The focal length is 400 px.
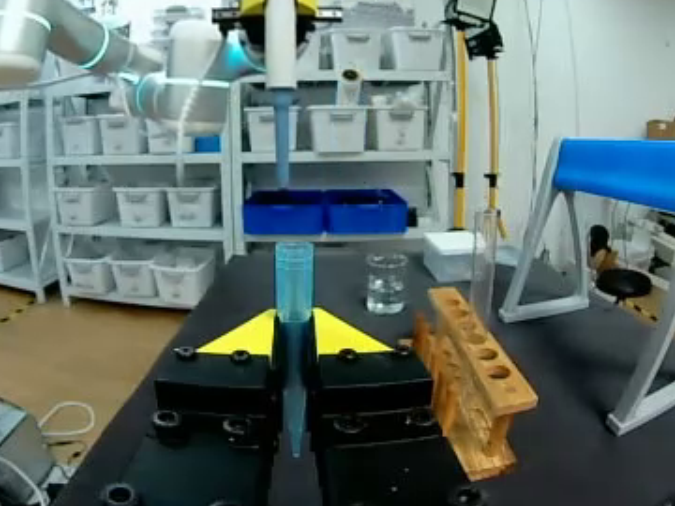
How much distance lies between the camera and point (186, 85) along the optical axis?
20.16 inches

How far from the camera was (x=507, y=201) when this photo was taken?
8.524ft

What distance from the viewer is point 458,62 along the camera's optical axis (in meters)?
1.791

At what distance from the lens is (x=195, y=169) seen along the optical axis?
2404 mm

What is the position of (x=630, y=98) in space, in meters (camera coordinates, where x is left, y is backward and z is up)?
(-2.517, -2.461, 1.103)

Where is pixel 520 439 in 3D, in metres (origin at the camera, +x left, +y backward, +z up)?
(-0.174, -0.318, -0.185)

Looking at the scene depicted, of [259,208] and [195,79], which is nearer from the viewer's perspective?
[195,79]

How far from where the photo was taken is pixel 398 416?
8.3 centimetres

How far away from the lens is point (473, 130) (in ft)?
7.964

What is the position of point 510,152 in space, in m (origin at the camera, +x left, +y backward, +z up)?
(-1.220, -2.507, 0.641)

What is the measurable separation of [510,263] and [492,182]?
5.001 ft

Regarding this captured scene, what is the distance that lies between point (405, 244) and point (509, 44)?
1.584 metres

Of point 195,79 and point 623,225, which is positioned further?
point 623,225

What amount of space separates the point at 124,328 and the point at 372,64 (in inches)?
78.33

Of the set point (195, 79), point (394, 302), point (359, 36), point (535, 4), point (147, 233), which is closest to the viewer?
point (195, 79)

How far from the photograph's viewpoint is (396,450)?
0.074 meters

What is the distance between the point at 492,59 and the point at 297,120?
117.8 cm

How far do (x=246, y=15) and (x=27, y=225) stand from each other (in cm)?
254.1

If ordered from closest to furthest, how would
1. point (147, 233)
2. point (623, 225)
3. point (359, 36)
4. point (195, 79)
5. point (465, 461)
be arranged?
point (465, 461) < point (195, 79) < point (359, 36) < point (147, 233) < point (623, 225)

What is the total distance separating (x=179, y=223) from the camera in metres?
2.112

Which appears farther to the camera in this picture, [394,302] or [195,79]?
[394,302]

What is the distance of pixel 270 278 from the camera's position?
0.773m
